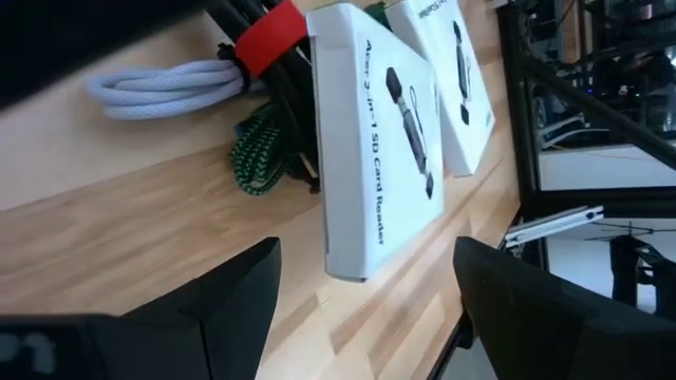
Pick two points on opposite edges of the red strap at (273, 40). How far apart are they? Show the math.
Real size ~ 1.4 cm
Opposite edges: (257, 21), (284, 53)
Apparent size = sqrt((284 - 257)**2 + (53 - 21)**2) = 42 px
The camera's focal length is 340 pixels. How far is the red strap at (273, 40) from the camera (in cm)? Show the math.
Distance from the camera = focal length * real size / apparent size = 340 * 1.4 / 42 = 11.3 cm
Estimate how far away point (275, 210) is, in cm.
17.5
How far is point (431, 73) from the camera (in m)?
0.187
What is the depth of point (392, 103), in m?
0.133
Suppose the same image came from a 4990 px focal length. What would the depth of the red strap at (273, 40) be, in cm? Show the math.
Distance from the camera = focal length * real size / apparent size = 4990 * 1.4 / 42 = 166.3 cm
